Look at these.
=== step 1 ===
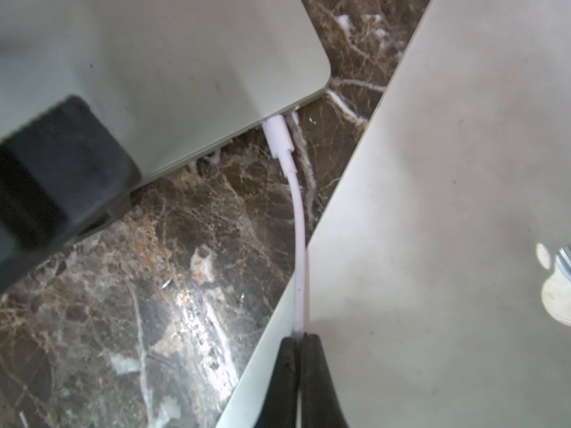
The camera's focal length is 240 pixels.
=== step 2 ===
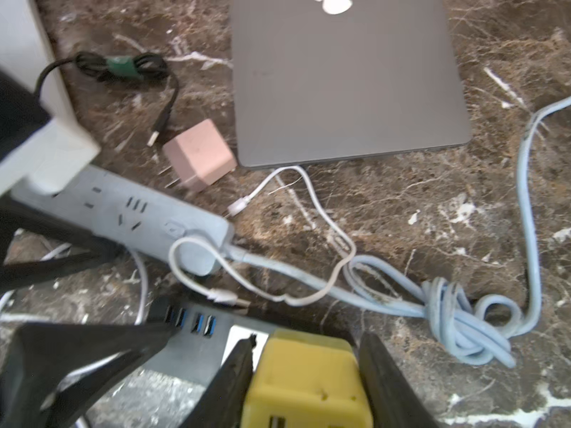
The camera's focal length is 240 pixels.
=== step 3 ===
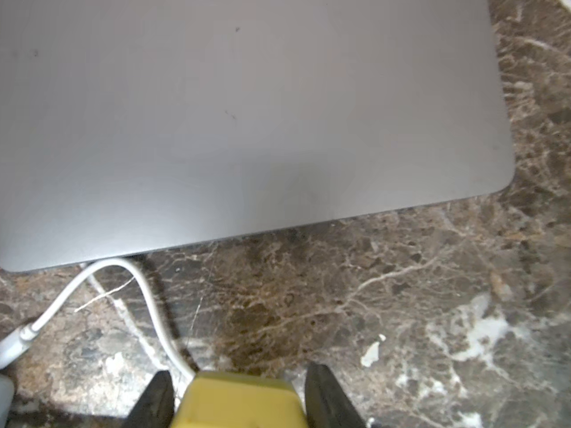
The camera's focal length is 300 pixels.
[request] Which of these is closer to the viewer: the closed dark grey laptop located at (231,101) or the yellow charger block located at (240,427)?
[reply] the yellow charger block
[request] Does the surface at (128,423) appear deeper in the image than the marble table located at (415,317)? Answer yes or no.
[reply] no
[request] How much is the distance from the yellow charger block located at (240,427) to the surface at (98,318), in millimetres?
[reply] roughly 92mm
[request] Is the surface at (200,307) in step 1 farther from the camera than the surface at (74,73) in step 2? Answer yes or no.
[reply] no
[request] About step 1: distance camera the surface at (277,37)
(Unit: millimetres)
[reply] roughly 108mm
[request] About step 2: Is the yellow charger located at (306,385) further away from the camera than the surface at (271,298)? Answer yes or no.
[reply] no
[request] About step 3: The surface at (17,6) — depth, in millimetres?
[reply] roughly 109mm
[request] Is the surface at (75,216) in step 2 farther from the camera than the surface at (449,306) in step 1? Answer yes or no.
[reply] yes
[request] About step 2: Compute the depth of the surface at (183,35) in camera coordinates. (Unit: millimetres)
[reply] roughly 255mm
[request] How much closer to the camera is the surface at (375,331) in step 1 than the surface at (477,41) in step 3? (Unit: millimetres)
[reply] 34mm
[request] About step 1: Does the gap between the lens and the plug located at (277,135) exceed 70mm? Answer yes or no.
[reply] yes
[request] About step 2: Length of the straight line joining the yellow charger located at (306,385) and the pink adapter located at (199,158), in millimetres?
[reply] roughly 177mm
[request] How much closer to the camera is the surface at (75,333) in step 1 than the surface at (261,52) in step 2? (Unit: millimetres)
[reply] 109mm
